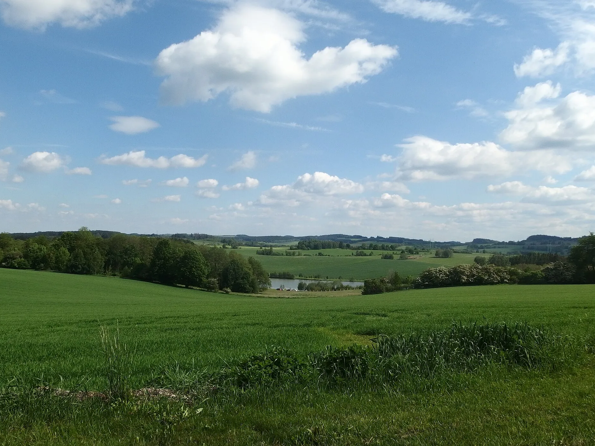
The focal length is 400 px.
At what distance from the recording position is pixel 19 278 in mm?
60556

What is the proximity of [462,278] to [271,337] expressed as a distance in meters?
71.2

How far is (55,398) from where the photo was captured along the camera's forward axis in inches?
238

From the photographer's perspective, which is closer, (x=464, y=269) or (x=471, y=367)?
(x=471, y=367)

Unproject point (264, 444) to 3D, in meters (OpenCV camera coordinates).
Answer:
(-0.38, 2.54, 4.58)

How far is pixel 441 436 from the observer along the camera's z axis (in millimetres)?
4595

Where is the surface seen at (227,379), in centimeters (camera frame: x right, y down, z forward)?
(-120, 272, 694)

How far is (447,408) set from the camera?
5.50 metres

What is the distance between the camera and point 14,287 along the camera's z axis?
53.4m

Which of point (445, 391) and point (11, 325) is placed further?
point (11, 325)

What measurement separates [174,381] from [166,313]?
23214mm

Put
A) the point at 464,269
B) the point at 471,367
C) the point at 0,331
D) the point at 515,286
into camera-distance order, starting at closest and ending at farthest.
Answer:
the point at 471,367
the point at 0,331
the point at 515,286
the point at 464,269

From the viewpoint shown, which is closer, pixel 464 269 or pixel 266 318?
pixel 266 318

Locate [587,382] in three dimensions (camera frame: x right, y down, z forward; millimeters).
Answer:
(4771, 2623, 6436)

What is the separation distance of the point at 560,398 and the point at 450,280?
78454 millimetres

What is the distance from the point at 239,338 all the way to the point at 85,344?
521 centimetres

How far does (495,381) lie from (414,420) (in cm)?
253

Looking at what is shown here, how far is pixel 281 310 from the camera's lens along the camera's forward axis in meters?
31.7

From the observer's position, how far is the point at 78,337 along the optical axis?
16307mm

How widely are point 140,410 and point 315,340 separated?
8.73m

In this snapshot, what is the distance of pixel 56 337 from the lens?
16.6m

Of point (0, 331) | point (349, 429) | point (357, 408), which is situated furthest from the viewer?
point (0, 331)

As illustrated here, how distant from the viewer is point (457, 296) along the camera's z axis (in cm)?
4331
